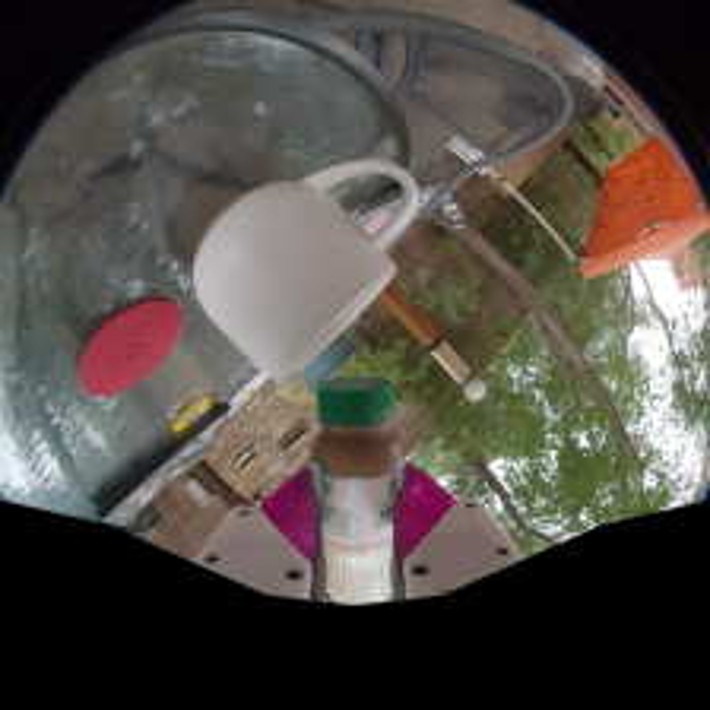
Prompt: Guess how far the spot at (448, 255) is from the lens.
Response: 126.4 in

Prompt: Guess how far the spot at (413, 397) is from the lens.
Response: 114.3 in

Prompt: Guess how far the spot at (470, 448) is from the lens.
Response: 117.4 in

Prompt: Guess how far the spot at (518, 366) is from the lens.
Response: 119.3 in

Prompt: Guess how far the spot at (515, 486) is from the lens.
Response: 120.5 in

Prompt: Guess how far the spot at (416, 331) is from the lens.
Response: 101.2 in

